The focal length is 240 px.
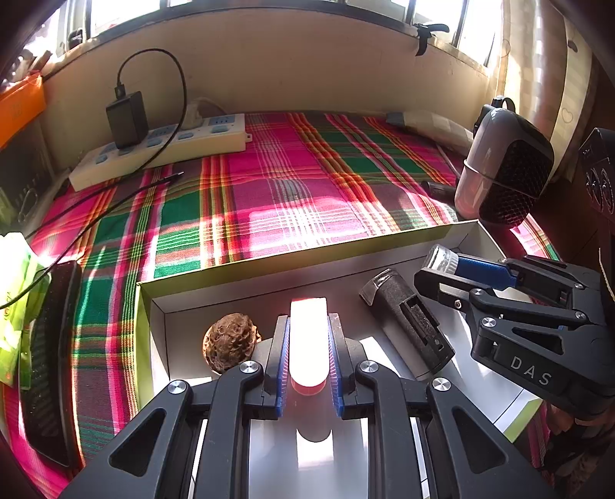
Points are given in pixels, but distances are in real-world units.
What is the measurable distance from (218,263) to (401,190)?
7.44 inches

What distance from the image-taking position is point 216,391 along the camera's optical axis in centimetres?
6.5

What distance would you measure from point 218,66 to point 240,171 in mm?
219

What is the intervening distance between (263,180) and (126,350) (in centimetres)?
18.2

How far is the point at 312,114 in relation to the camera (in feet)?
1.136

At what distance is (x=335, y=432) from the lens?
97 mm

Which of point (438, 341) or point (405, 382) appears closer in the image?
point (405, 382)

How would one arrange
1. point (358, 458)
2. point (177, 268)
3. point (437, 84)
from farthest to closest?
point (437, 84), point (177, 268), point (358, 458)

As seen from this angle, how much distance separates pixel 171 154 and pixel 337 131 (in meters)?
0.231

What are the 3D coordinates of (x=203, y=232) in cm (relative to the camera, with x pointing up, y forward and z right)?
(2.1, 16.6, -7.8)

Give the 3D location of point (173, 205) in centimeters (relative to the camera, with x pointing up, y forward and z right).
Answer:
(5.0, 18.3, -11.9)

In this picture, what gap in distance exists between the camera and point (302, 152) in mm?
256

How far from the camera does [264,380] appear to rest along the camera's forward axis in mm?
75

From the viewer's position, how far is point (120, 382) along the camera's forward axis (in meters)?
0.094

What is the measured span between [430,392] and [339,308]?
0.266 feet

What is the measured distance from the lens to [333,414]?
0.103m

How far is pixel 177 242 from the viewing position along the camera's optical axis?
158 mm

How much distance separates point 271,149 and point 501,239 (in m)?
0.294

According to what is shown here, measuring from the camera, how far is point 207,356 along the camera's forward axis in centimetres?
9.3

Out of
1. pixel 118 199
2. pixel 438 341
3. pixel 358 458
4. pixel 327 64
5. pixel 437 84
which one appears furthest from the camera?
pixel 437 84

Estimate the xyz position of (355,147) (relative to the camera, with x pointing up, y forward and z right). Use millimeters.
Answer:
(149, 282, 64)

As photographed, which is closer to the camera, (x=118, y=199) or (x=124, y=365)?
(x=124, y=365)

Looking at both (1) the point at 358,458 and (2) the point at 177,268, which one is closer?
(1) the point at 358,458
